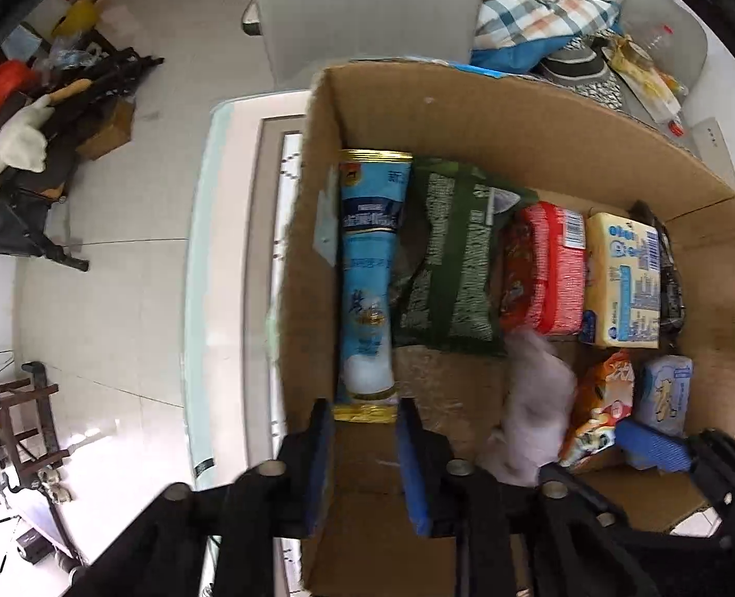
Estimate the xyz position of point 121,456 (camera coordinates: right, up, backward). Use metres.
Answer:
(-1.069, -0.661, -0.939)

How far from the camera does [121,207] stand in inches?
38.58

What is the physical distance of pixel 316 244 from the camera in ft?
0.481

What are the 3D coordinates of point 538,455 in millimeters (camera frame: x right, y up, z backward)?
(113, -100, -167)

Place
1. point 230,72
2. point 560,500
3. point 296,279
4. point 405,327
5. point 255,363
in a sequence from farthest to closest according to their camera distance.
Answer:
point 230,72
point 255,363
point 405,327
point 296,279
point 560,500

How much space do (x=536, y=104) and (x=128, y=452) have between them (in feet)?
5.087

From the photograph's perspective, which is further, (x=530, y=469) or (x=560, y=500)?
(x=530, y=469)

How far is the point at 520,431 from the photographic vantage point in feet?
0.575

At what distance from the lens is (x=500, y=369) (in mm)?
208

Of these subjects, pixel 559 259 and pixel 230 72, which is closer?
pixel 559 259

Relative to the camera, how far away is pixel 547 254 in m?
0.181

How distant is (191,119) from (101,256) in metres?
0.666

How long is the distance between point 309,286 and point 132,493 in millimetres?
1561

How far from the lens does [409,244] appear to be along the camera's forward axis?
19.6 cm

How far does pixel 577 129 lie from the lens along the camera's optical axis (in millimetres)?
135

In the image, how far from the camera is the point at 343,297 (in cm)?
19.4

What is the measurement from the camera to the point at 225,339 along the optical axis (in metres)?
0.222

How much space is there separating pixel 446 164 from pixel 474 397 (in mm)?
158

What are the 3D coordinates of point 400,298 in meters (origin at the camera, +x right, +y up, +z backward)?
(0.020, 0.000, -0.192)

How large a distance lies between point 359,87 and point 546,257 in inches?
5.86

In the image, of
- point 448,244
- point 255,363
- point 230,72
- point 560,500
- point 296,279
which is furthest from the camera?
point 230,72

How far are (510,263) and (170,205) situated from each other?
1172 millimetres

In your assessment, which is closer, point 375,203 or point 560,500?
point 560,500
